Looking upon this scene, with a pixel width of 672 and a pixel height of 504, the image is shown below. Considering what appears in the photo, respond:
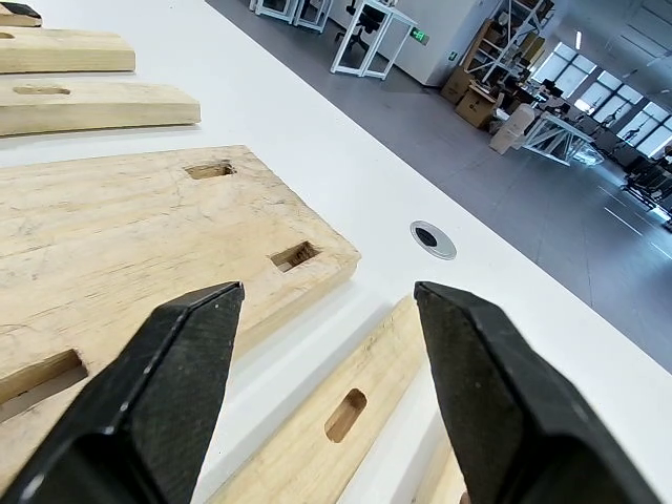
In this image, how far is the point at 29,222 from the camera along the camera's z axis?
143mm

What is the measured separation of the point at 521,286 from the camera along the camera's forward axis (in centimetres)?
36.3

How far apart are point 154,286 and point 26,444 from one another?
0.232ft

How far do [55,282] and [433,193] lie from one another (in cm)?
40.9

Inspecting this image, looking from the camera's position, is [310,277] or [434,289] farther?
[310,277]

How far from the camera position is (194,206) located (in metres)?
0.193

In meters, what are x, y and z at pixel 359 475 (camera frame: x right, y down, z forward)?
(0.013, 0.100, 0.158)

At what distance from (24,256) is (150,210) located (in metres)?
0.060

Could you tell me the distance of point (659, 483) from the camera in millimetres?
245

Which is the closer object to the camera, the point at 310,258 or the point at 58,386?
the point at 58,386

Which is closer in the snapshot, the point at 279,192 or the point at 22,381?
the point at 22,381

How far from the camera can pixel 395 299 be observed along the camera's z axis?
25.6 centimetres

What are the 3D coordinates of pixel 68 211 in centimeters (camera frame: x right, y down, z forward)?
(-12.8, -2.9, 15.5)

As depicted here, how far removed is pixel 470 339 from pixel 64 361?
141 mm

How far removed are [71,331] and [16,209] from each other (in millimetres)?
72

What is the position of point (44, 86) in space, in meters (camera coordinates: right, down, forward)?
(-0.196, -0.126, 0.213)

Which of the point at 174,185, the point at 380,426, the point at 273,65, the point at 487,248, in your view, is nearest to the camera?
the point at 380,426

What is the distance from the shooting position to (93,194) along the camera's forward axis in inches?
6.61

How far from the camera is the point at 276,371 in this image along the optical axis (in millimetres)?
175

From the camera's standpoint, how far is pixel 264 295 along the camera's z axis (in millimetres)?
170

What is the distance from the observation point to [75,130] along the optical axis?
0.754ft

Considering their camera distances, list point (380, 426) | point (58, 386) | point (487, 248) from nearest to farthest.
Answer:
point (58, 386)
point (380, 426)
point (487, 248)

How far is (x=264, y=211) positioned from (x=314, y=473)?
0.156 metres
